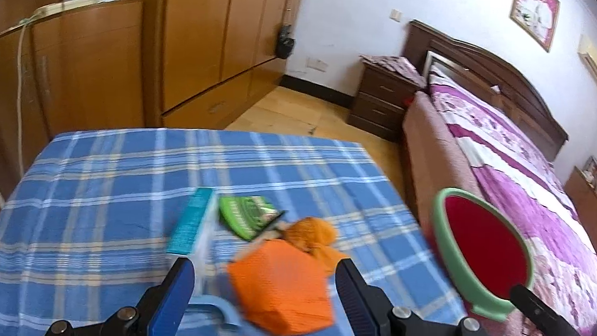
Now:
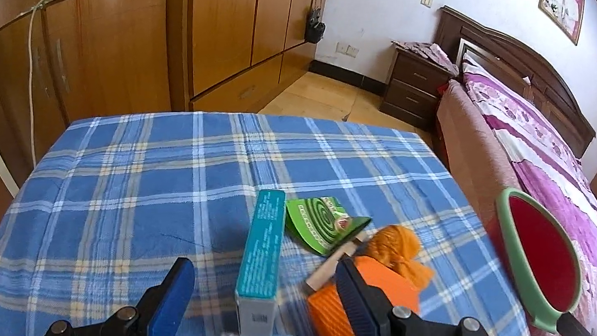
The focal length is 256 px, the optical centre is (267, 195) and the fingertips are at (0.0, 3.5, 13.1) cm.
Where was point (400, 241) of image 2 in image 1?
[315, 230]
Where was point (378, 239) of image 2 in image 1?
[295, 227]
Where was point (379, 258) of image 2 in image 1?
[294, 243]
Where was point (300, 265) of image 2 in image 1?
[230, 247]
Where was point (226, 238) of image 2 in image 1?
[173, 226]
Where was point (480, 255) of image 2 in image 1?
[408, 247]
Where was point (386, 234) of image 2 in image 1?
[302, 224]
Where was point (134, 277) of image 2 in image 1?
[105, 254]
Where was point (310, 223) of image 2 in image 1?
[240, 215]
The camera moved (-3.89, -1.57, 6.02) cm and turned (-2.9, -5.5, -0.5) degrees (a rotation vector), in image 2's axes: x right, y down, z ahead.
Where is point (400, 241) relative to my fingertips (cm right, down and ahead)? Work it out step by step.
Match in image 1: (315, 230)
Lens distortion: too large to triangulate
Depth ≈ 19.0 cm
Right of the camera ≈ 11.0 cm
Down from the camera ≈ 3.8 cm
From the fingertips = (right, down, depth) - fingertips = (11.0, 3.8, 19.0) - (0.0, 3.5, 13.1) = (11.0, 0.3, 5.9) cm
Between the fingers? no
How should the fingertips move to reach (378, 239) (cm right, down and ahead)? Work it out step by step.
Match in image 1: (295, 227)
Lens distortion: too large to triangulate
Depth ≈ 19.1 cm
Right of the camera ≈ 9.0 cm
Down from the camera ≈ 3.5 cm
From the fingertips = (right, down, depth) - fingertips = (9.0, 3.5, 19.1) - (0.0, 3.5, 13.1) = (9.0, 0.0, 6.0) cm
Between the fingers? no
